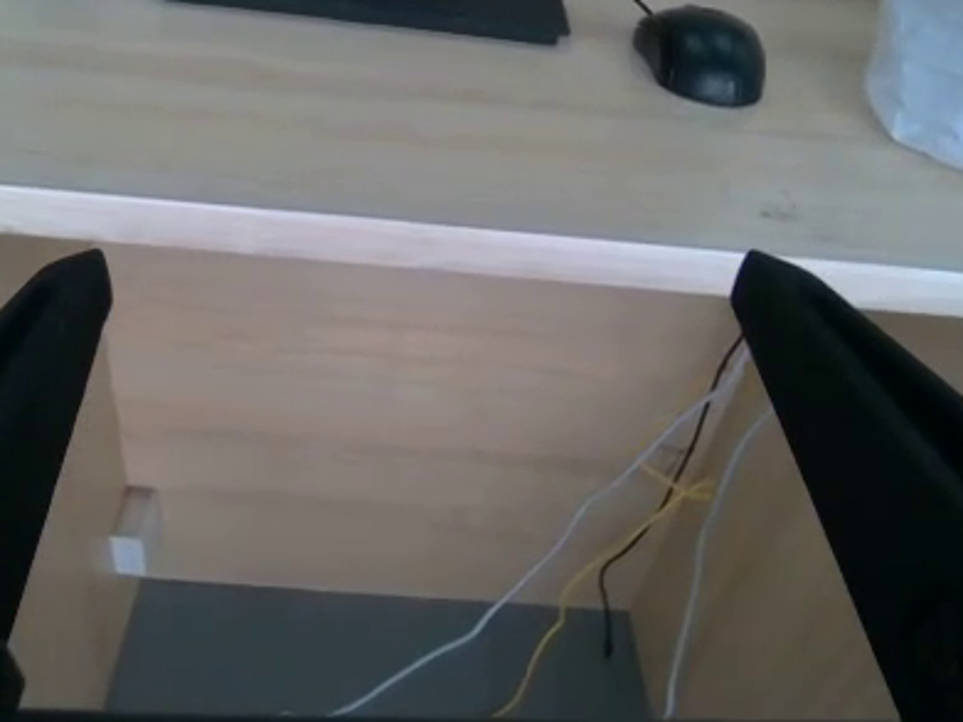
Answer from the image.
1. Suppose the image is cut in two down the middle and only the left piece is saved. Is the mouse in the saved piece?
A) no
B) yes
A)
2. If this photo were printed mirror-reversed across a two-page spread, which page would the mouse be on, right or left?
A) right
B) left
B)
